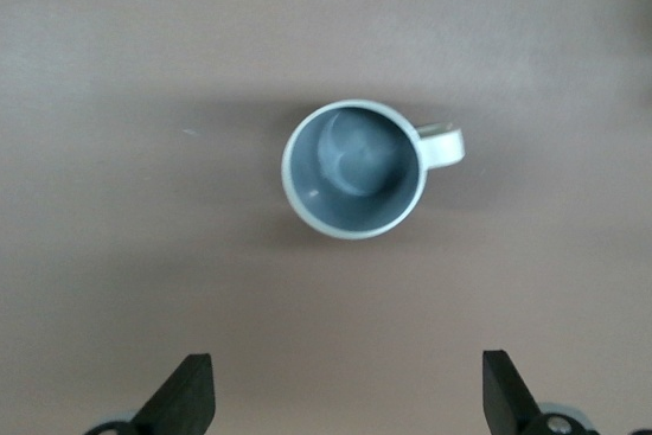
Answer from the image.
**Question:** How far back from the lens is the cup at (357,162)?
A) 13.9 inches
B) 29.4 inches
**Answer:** A

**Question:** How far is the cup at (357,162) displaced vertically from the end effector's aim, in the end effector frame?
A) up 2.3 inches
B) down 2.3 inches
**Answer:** A

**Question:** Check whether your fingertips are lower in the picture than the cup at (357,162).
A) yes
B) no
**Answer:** A

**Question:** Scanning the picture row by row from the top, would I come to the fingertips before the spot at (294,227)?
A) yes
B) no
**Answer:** B

